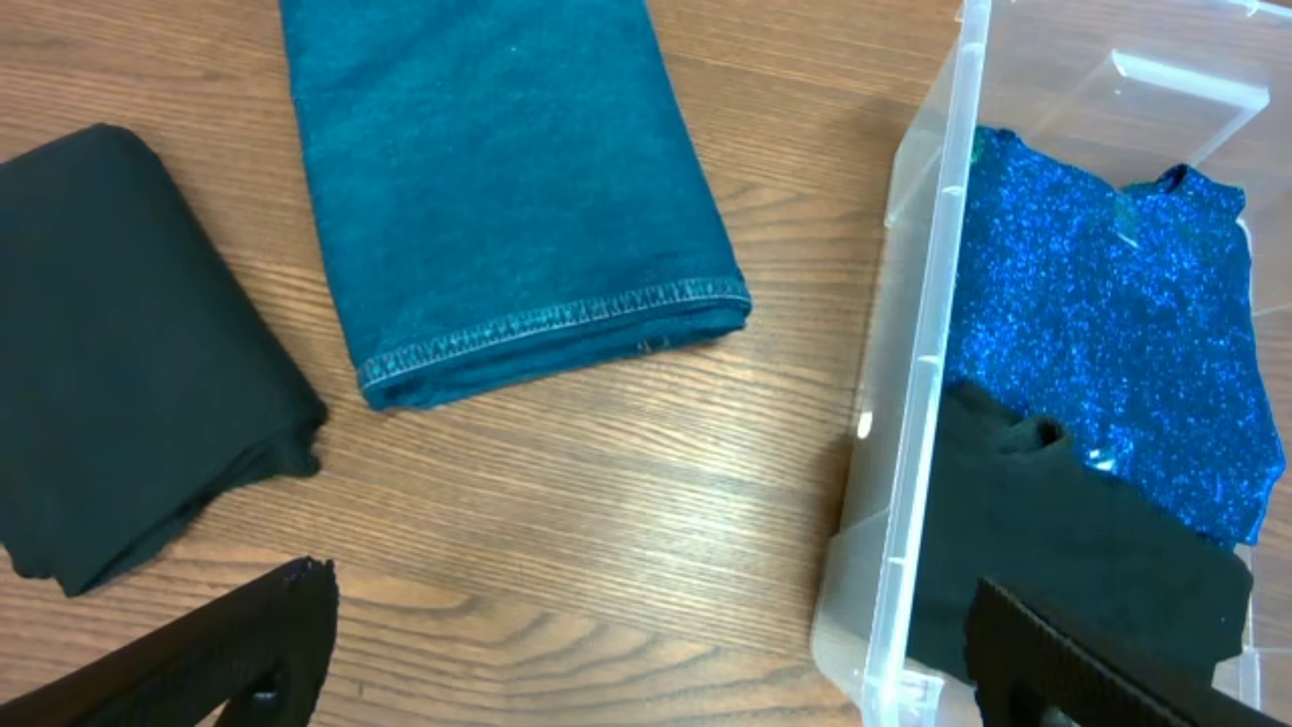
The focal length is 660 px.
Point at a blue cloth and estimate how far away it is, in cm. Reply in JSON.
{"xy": [531, 261], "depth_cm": 34.3}
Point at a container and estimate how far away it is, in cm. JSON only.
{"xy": [1137, 87], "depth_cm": 36.2}
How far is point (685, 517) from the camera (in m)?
0.37
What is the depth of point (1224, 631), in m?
0.34
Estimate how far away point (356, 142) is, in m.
0.37
